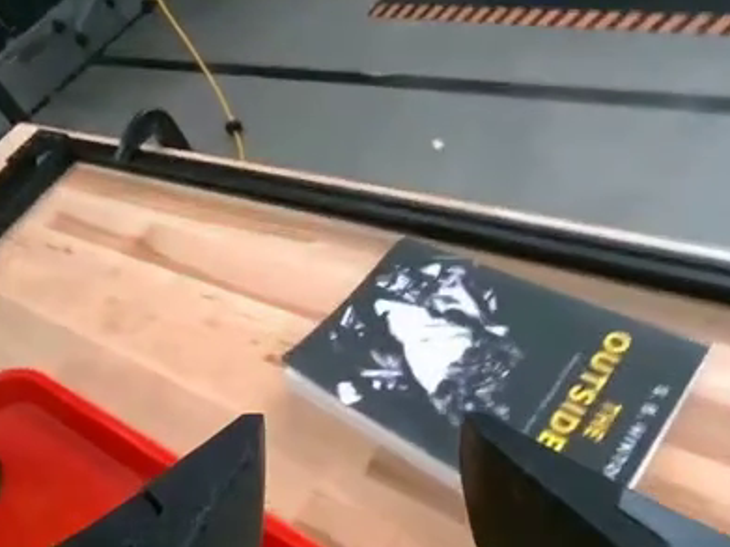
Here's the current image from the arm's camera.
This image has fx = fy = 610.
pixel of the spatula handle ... not visible
